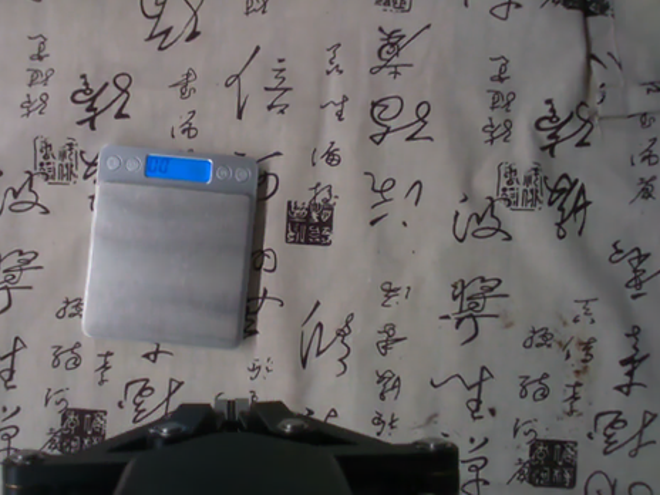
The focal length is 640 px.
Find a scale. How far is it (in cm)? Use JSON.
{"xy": [174, 205], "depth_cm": 41.0}
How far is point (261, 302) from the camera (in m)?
0.42
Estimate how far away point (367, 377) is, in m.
0.41
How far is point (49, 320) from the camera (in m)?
0.42
